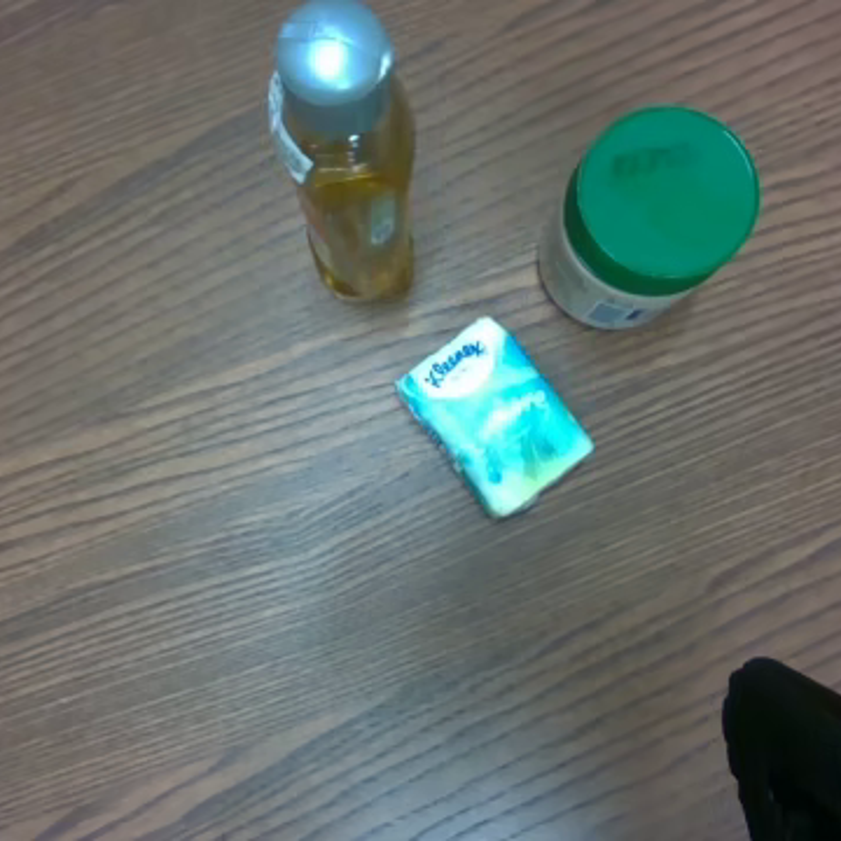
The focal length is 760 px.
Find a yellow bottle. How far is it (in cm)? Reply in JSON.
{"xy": [337, 101], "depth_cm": 20.2}
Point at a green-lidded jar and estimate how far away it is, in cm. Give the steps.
Position in the image: (655, 220)
Edge pixels: (585, 159), (706, 279)
Apparent size = √((706 - 585)² + (279 - 159)²) = 170 px
Actual size ≈ 6.1 cm
Distance = focal length × actual size / apparent size = 760 × 6.1 / 170 = 27.3 cm
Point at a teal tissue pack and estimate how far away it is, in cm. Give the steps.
Position in the image: (482, 400)
Edge pixels: (442, 349), (546, 484)
Apparent size = √((546 - 442)² + (484 - 349)²) = 170 px
Actual size ≈ 7.2 cm
Distance = focal length × actual size / apparent size = 760 × 7.2 / 170 = 32.2 cm
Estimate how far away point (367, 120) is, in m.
0.21
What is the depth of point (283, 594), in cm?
34.4
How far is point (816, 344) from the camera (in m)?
0.34
